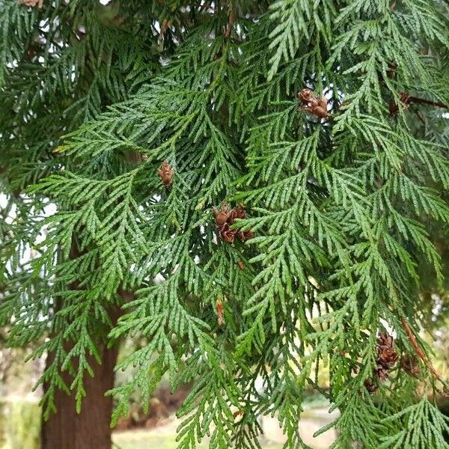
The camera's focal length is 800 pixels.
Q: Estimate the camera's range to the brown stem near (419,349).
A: Approximately 286 millimetres.
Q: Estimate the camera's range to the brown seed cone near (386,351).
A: Approximately 288 millimetres.
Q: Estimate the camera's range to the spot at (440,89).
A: Approximately 307 millimetres.
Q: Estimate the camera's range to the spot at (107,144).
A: Approximately 295 millimetres.
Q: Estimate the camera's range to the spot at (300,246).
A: Approximately 276 millimetres.
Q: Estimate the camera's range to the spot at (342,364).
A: Approximately 272 millimetres.
